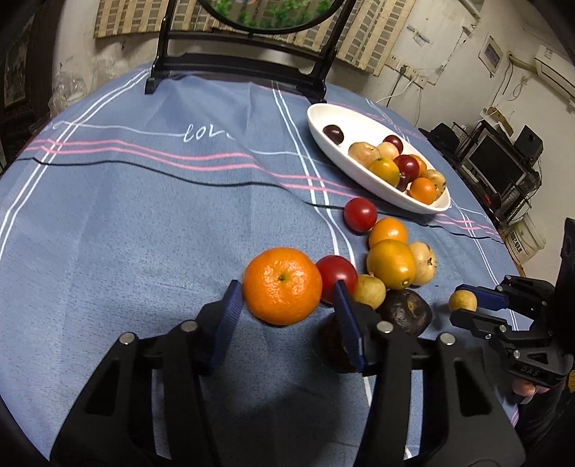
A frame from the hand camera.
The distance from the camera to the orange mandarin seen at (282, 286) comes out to 4.3in.
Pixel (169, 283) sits 4.4in from the camera.
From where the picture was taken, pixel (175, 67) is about 12.1in away.
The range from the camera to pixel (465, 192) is 16.6in.
